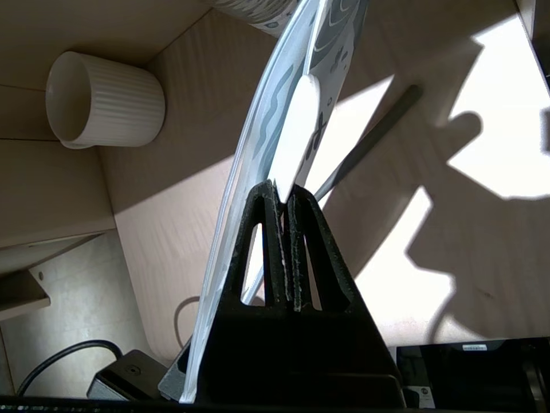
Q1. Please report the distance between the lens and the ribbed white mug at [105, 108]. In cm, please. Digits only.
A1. 37.9

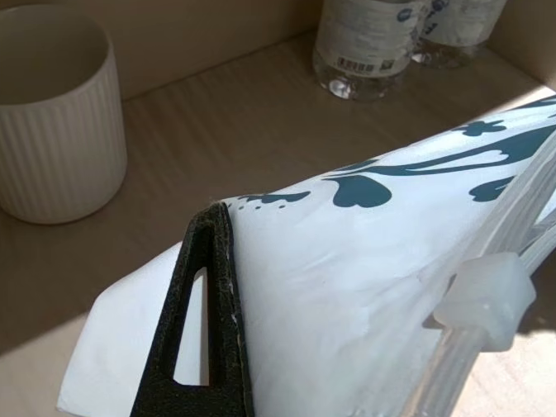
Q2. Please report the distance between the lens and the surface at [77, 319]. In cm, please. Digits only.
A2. 27.7

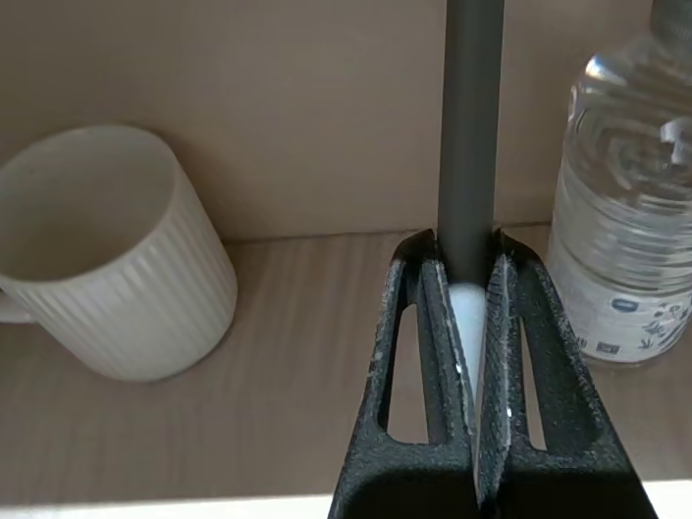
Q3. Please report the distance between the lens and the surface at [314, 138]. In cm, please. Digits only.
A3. 33.9

